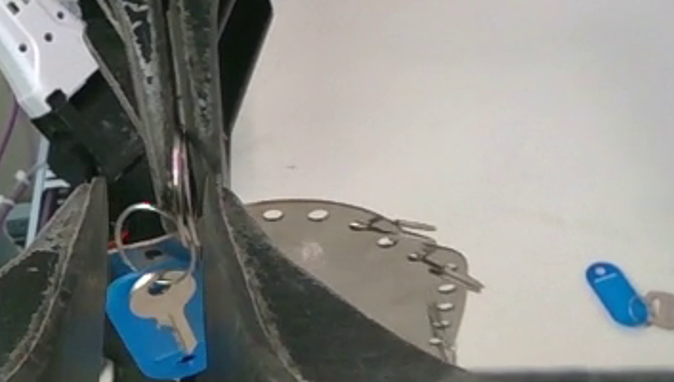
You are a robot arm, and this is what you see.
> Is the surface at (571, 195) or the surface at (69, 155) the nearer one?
surface at (69, 155)
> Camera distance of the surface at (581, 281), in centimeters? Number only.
59.9
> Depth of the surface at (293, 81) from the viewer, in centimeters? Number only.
71.6
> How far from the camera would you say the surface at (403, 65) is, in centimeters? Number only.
71.7
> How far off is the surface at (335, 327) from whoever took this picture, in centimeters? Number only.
8.7
